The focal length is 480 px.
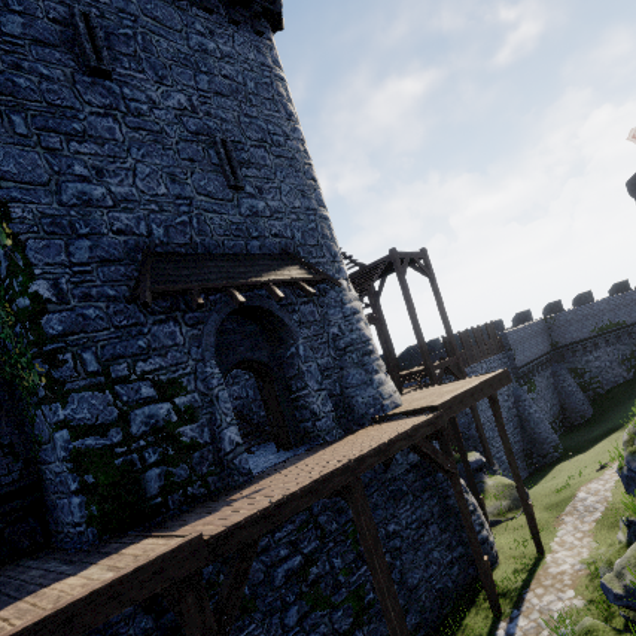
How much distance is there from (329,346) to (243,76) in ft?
28.6

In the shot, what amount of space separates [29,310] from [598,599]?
14288mm

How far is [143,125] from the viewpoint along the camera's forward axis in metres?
12.3

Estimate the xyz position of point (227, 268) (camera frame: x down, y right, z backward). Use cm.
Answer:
(-116, -226, -1226)

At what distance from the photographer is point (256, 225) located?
14.0m

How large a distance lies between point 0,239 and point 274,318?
645cm

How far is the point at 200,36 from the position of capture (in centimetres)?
1479

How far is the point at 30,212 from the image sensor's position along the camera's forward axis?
976 centimetres

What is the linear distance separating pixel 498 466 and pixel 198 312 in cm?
1958

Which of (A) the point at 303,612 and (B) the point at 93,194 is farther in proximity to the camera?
(B) the point at 93,194

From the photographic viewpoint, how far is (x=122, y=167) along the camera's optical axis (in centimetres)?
1155

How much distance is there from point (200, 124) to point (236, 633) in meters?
12.5

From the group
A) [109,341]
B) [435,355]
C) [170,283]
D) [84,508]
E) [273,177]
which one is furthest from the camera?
[435,355]

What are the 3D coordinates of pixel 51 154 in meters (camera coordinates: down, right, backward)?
(-3.30, -5.48, -10.46)

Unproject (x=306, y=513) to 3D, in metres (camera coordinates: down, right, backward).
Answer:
(4.86, -0.28, -11.37)

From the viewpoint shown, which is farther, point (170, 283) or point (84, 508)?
point (170, 283)

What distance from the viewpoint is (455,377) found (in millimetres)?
25171

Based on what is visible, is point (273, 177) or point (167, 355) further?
point (273, 177)

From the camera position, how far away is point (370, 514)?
9.60m

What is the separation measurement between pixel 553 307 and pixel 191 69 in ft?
125

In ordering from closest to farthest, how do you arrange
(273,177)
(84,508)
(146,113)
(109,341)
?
(84,508) → (109,341) → (146,113) → (273,177)

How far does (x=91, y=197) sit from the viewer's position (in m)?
10.8

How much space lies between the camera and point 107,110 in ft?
38.6
